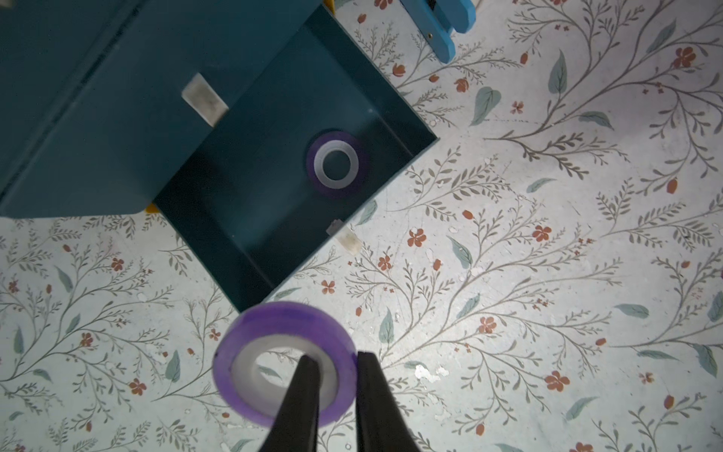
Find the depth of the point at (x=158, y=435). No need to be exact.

0.27m

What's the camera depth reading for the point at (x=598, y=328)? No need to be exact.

0.21m

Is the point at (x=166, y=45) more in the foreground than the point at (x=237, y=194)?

Yes

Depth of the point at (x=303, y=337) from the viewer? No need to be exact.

0.08m

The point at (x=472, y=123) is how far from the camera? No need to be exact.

0.22m

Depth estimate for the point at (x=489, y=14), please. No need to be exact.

0.21m

